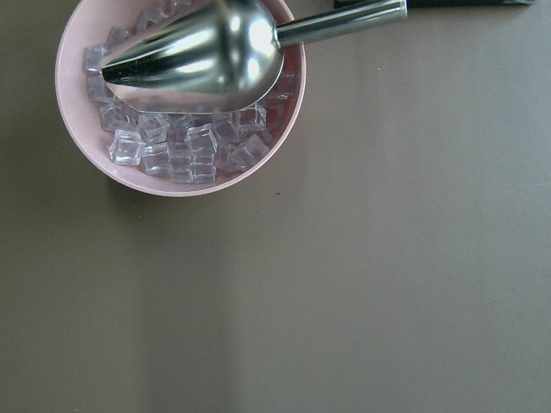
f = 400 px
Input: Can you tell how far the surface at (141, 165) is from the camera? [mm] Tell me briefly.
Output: Approximately 359 mm.
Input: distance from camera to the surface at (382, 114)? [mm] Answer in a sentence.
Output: The camera is 413 mm from the surface at (382, 114).
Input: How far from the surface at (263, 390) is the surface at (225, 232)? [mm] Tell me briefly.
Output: approx 162 mm
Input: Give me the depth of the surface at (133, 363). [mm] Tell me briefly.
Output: Close to 402 mm.
